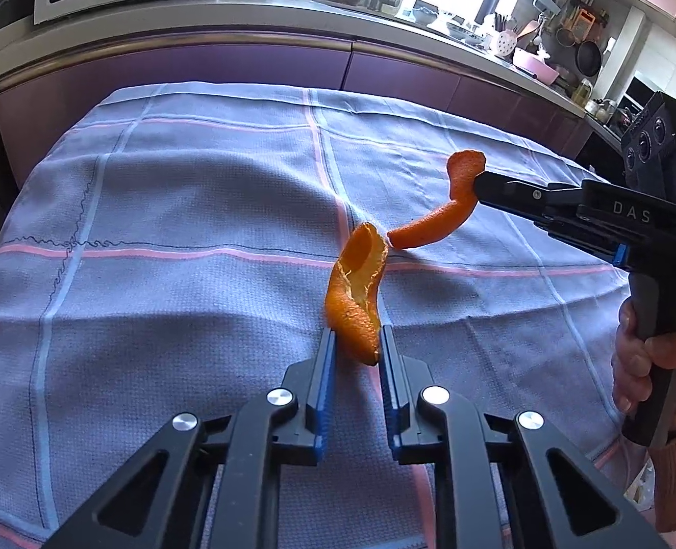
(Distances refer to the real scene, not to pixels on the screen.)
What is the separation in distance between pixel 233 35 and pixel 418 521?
607 mm

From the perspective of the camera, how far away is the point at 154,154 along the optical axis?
0.174m

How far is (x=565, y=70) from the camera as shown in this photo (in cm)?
124.0

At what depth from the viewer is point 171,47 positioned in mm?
350

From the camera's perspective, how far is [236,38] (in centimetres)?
39.1

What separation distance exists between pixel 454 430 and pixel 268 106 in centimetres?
29.7

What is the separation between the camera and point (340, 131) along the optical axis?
265mm

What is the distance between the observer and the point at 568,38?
42.97 inches

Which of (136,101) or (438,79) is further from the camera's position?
(438,79)

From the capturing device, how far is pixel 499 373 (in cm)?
15.2

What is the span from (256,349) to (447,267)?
0.417 feet

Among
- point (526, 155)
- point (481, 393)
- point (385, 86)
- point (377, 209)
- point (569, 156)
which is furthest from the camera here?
point (569, 156)

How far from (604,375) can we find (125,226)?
0.340 meters

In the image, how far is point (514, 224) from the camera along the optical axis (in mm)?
253

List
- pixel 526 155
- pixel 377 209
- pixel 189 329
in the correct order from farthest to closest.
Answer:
1. pixel 526 155
2. pixel 377 209
3. pixel 189 329

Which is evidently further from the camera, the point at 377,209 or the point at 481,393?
the point at 377,209

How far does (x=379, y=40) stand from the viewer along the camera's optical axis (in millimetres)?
496

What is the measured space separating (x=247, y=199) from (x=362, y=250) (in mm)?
80

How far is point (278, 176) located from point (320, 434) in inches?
6.11

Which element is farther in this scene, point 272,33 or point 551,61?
point 551,61

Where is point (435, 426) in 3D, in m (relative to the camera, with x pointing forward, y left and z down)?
(0.072, -0.025, 0.040)

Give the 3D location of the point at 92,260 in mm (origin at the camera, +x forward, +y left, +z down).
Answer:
(130, 132, -5)

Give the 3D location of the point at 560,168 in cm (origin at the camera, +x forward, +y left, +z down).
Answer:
(38.7, -35.3, -16.4)
